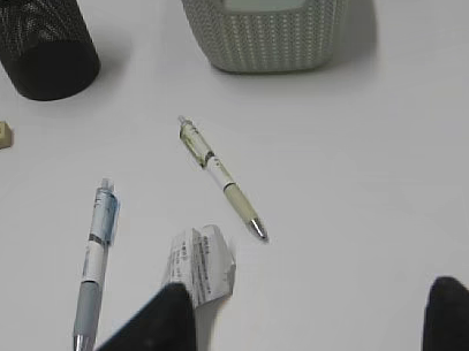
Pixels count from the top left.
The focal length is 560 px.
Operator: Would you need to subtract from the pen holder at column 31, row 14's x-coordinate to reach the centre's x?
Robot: No.
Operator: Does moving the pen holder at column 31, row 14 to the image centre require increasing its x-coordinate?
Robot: Yes.
